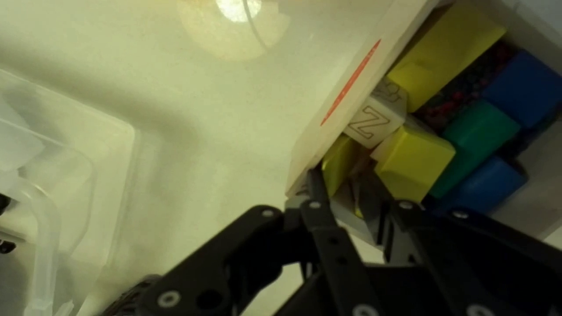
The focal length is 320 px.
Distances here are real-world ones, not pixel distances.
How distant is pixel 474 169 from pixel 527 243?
0.097 meters

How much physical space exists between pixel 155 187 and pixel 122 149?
0.038 m

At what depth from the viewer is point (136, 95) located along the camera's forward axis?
0.222m

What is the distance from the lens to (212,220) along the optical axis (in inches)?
10.40

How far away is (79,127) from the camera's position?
0.236m

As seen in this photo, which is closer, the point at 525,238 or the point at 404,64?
the point at 525,238

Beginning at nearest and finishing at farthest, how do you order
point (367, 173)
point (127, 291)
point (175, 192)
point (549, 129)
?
point (367, 173), point (549, 129), point (175, 192), point (127, 291)

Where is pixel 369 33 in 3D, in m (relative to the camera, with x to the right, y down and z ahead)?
(0.051, -0.075, 0.192)

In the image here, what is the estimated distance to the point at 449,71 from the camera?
172mm

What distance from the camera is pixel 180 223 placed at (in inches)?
10.57

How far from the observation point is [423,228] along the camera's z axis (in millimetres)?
104

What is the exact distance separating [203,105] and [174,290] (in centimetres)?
15.7

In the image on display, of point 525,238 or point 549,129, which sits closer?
point 525,238

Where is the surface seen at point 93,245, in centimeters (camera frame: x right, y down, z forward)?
(-16.8, 7.6, 28.6)

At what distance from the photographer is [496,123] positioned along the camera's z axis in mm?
175

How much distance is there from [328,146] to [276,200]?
0.326ft

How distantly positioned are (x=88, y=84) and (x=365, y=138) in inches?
7.41

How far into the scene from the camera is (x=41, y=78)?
0.222m

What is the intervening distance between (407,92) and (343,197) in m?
0.070

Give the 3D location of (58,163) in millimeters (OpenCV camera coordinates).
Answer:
(-175, 3, 251)

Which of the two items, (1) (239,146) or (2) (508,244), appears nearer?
(2) (508,244)

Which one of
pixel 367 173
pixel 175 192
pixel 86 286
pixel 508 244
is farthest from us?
pixel 86 286

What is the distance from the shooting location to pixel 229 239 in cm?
10.4
